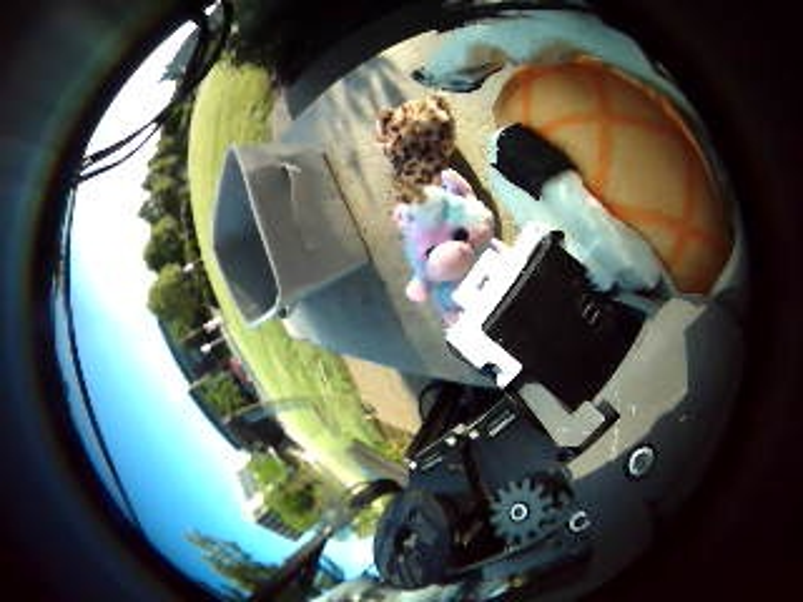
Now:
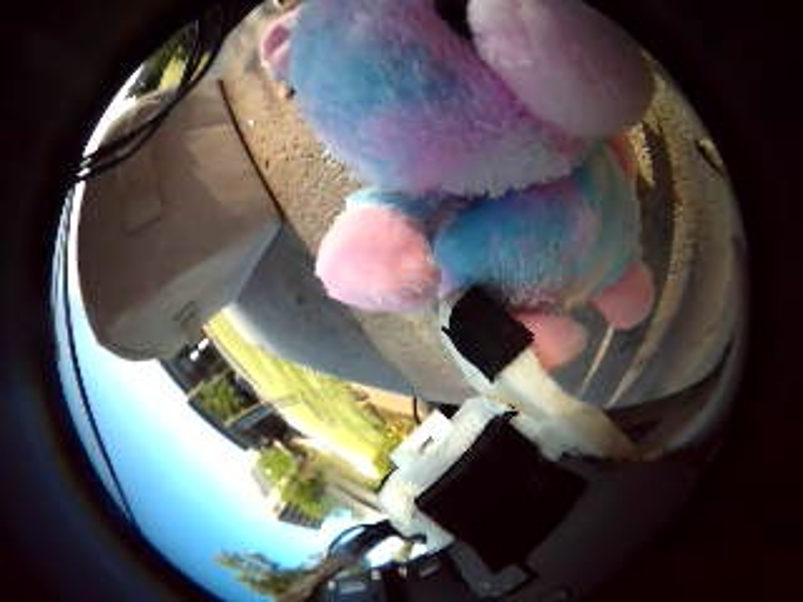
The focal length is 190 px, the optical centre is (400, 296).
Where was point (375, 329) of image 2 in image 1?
[409, 323]
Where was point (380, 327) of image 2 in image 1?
[409, 320]
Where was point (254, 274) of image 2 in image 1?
[332, 283]
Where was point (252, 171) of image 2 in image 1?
[356, 233]
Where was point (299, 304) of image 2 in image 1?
[362, 304]
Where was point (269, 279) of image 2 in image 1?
[344, 288]
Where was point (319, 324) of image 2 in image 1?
[372, 318]
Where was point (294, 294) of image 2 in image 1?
[361, 297]
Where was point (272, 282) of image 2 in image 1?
[346, 290]
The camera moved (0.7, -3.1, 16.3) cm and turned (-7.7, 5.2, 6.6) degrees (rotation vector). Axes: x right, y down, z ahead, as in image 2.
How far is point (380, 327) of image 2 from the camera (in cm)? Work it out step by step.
Match in image 1: (409, 320)
Lens distortion: small
Without the rotation = (409, 320) rotated by (7.7, -5.2, -6.6) degrees = (393, 294)
Parallax in y = 294 − 327 = -33 px
Pixels from centre = 294 − 296 = -2 px
Depth = (focal length × move down − pixels from centre × move ahead) ÷ parallax = (190 × (-3.1) − (-2) × 16.3) ÷ (-33) = (-589 − (-32.6)) ÷ (-33) = -556.4 ÷ (-33) = 16.9 cm
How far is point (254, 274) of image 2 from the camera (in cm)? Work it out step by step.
Match in image 1: (332, 283)
Lens distortion: too large to triangulate
Depth ≈ 21.3 cm
